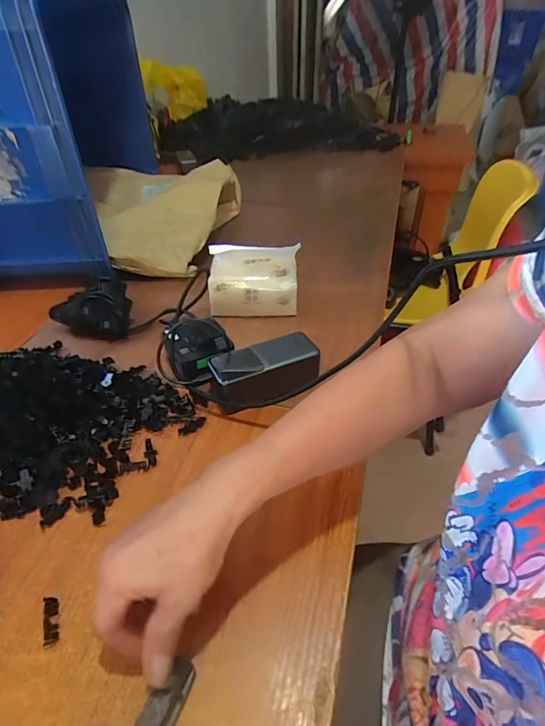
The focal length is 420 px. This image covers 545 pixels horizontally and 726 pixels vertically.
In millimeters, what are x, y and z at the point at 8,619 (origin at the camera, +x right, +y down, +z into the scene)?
(-211, 204, 324)

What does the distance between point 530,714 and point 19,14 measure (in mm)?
790

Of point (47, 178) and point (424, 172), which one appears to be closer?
point (47, 178)

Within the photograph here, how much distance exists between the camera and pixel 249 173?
1.36 metres

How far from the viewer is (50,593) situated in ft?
1.11

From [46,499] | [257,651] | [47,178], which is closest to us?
[257,651]

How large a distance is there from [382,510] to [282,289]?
533mm

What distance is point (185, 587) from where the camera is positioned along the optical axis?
0.26m

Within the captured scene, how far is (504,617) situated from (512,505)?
0.06 metres

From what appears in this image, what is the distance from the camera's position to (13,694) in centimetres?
28.8

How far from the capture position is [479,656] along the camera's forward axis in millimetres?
214

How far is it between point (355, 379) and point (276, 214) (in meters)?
0.97

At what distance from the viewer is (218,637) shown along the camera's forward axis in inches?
12.32

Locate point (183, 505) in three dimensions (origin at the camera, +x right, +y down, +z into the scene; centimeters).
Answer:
(-6.1, 9.8, 28.2)

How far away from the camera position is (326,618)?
0.32 meters

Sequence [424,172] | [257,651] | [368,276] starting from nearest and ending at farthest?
[257,651] → [368,276] → [424,172]

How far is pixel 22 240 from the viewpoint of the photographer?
676mm

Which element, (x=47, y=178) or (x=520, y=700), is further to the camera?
(x=47, y=178)

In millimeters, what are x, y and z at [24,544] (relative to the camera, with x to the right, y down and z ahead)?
(-227, 166, 373)

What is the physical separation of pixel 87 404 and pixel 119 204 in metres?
0.77

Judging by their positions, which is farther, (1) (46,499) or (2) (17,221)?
(2) (17,221)

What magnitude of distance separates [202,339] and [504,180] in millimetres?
948

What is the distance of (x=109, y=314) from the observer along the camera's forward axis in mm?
587
